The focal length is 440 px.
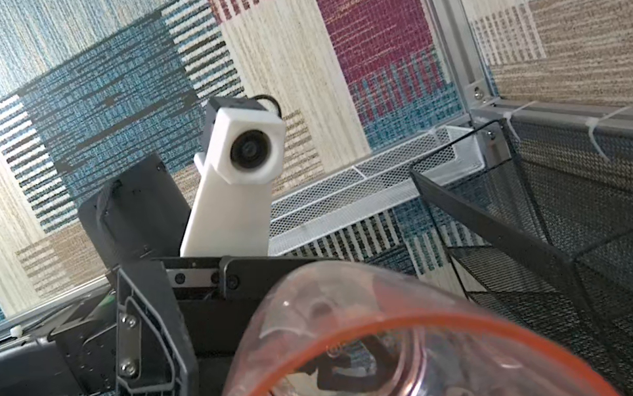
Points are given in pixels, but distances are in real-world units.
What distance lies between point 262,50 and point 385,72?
0.604ft

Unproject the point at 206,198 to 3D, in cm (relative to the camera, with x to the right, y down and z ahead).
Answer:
(-5.9, 0.0, 23.0)

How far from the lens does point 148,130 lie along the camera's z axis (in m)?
0.657

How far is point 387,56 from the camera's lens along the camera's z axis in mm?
703

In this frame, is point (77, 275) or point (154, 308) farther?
point (77, 275)

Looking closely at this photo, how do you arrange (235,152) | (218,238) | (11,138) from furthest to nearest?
(11,138) → (218,238) → (235,152)

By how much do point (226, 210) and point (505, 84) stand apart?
53.9 cm

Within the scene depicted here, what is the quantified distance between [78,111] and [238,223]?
531mm

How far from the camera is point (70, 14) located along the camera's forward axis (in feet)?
1.980

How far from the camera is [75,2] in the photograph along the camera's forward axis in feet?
1.977

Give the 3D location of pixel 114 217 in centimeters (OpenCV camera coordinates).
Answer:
(-13.7, 1.2, 27.9)

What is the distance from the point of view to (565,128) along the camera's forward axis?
0.510 metres

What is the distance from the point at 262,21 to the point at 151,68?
0.179m

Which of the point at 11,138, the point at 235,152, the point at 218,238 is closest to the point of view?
the point at 235,152

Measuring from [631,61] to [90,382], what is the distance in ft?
1.718

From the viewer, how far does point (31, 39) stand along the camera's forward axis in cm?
59.9

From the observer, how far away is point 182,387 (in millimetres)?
145

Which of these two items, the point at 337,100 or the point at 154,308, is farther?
the point at 337,100

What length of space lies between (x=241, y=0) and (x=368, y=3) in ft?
0.597

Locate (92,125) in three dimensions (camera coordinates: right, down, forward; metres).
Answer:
(-0.350, -0.108, 0.639)

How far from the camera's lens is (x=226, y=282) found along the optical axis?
0.226 metres

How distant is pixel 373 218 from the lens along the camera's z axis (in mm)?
747

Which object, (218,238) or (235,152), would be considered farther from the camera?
(218,238)
